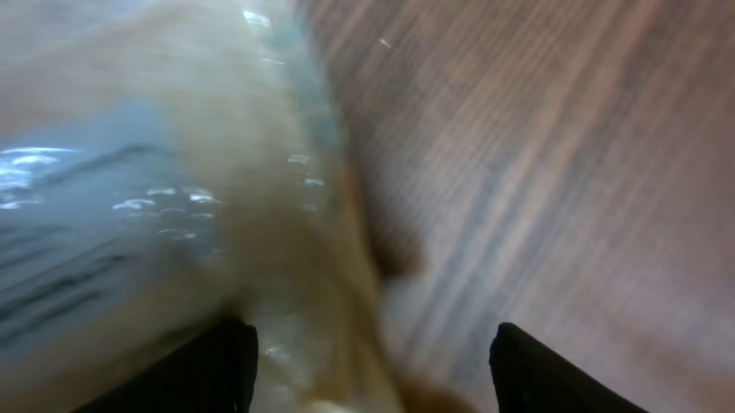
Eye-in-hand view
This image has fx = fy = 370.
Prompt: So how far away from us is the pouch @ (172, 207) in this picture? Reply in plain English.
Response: In this image, the depth of the pouch @ (172, 207) is roughly 9.5 centimeters.

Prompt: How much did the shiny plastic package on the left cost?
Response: Can't tell from the photo.

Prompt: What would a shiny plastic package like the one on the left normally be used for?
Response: Holding and protecting its contents.

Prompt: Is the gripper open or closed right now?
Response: The gripper is open, with a clear gap between its two black fingertips.

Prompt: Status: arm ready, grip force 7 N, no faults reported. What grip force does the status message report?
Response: The reported grip force is 7 N.

